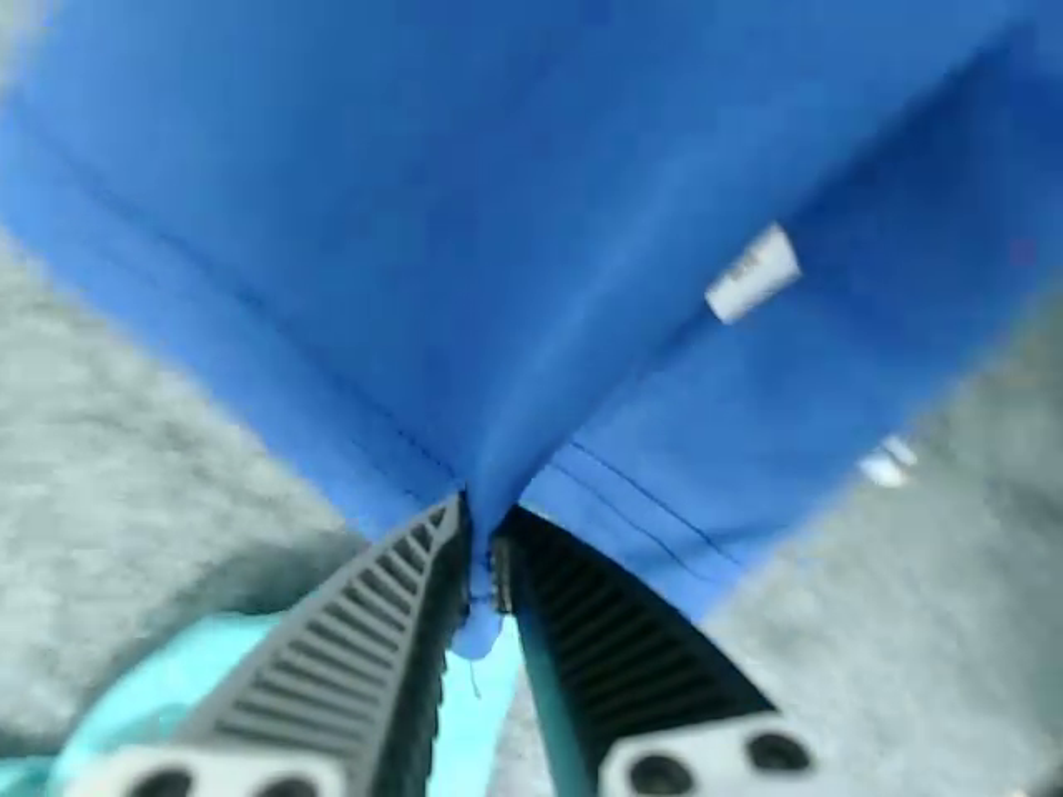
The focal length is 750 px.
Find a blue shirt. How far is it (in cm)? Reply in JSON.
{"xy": [548, 218], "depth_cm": 13.4}
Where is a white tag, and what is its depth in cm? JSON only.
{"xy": [751, 274], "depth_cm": 13.6}
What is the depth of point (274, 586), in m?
0.18
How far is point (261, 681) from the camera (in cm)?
8.6
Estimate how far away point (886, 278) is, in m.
0.13
